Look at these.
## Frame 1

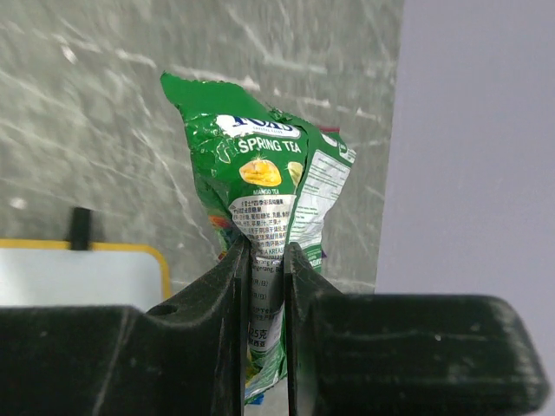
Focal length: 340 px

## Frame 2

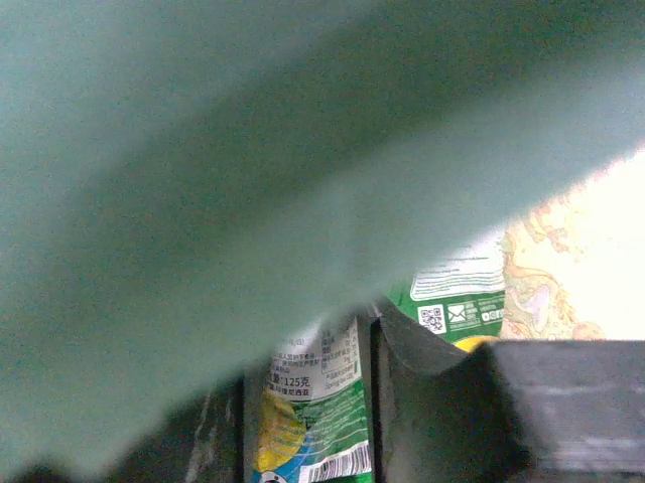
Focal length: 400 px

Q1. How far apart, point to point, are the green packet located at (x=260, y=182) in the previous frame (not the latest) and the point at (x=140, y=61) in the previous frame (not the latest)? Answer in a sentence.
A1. The vector from the green packet located at (x=260, y=182) in the previous frame (not the latest) to the point at (x=140, y=61) in the previous frame (not the latest) has a length of 21.9 centimeters.

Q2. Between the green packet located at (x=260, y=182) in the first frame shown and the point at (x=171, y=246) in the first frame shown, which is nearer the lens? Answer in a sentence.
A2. Of the two, the point at (x=171, y=246) in the first frame shown and the green packet located at (x=260, y=182) in the first frame shown, the one nearest the camera is the green packet located at (x=260, y=182) in the first frame shown.

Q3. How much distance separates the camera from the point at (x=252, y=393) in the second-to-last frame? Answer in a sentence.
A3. Seen from the camera, the point at (x=252, y=393) in the second-to-last frame lies at a depth of 13.9 centimeters.

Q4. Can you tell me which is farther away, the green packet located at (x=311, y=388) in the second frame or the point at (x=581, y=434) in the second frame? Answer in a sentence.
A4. Between the point at (x=581, y=434) in the second frame and the green packet located at (x=311, y=388) in the second frame, the one that lies farther from the camera is the green packet located at (x=311, y=388) in the second frame.

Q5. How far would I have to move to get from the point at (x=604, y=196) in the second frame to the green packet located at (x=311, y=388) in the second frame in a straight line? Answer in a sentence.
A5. In the real scene, the point at (x=604, y=196) in the second frame and the green packet located at (x=311, y=388) in the second frame are separated by 13.6 centimeters, point to point.

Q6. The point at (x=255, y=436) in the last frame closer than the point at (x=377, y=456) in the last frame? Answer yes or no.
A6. No

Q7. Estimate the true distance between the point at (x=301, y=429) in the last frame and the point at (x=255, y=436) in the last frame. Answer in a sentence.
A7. As the crow flies, the point at (x=301, y=429) in the last frame to the point at (x=255, y=436) in the last frame is 2.1 centimeters.

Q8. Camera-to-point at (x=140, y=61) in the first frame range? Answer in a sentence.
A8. The camera sees the point at (x=140, y=61) in the first frame at a depth of 27.8 centimeters.

